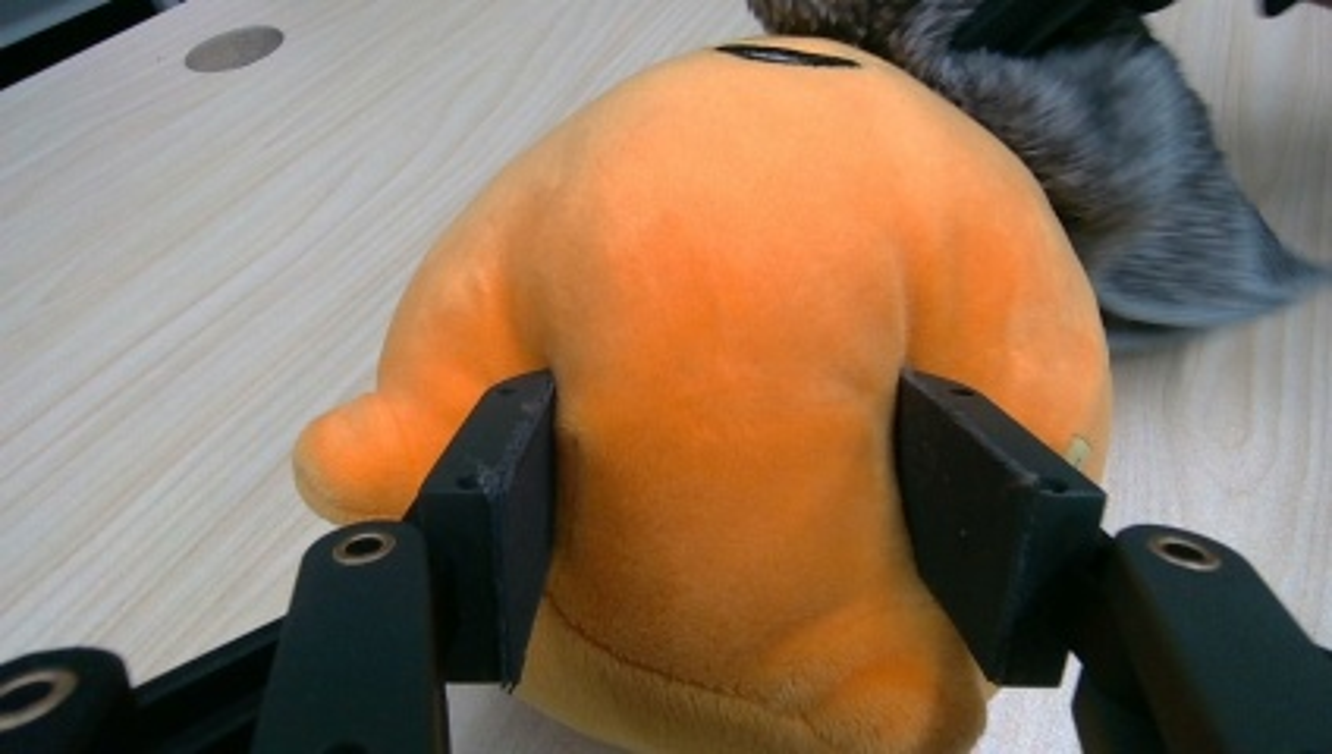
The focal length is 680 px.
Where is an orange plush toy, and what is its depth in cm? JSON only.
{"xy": [771, 237], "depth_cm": 8.5}
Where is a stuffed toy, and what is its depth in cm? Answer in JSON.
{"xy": [1088, 102], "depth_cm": 14.5}
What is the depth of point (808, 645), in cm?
8.4
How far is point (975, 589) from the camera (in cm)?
7.6
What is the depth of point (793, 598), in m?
0.08
